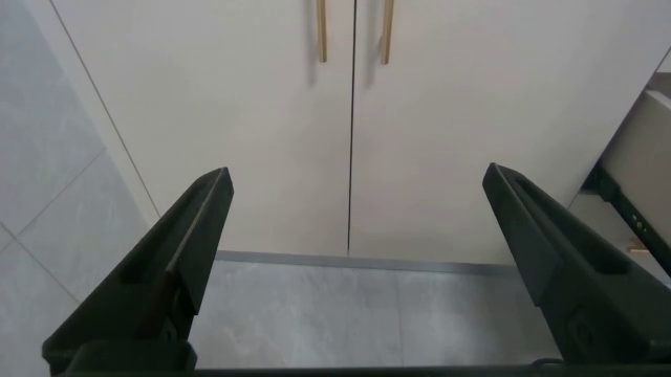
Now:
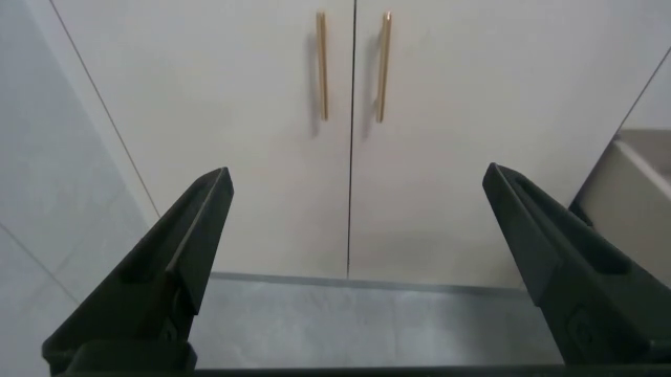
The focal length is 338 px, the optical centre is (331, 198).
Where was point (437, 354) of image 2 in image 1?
[444, 338]
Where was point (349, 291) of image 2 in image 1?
[350, 273]
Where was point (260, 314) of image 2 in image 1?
[254, 296]
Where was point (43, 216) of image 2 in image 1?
[6, 169]
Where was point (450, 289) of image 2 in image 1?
[457, 271]
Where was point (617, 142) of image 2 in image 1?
[649, 92]
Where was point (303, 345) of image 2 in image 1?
[300, 328]
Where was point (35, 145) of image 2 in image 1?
out of view
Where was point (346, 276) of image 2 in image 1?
[347, 255]
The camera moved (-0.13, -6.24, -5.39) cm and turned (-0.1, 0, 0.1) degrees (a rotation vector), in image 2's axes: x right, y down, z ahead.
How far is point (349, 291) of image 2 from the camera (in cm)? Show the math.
Same point in image 1: (350, 273)
Lens distortion: small
Without the rotation = (350, 273) rotated by (0.1, 0, -0.1) degrees = (350, 272)
Shift in y = 272 - 291 = -19 px
Pixels from centre = 272 - 198 = 74 px
Depth = (focal length * move down - pixels from centre * move ahead) / shift = (338 * (-6.24) - 74 * (-5.39)) / (-19) = (-2109.12 - (-398.86)) / (-19) = -1710.26 / (-19) = 90.0 cm
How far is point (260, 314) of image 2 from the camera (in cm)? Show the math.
Same point in image 1: (254, 296)
Lens distortion: small
Without the rotation = (254, 296) rotated by (0.1, 0, -0.1) degrees = (254, 295)
Shift in y = 295 - 314 = -19 px
Pixels from centre = 295 - 198 = 97 px
Depth = (focal length * move down - pixels from centre * move ahead) / shift = (338 * (-6.24) - 97 * (-5.39)) / (-19) = (-2109.12 - (-522.83)) / (-19) = -1586.29 / (-19) = 83.5 cm
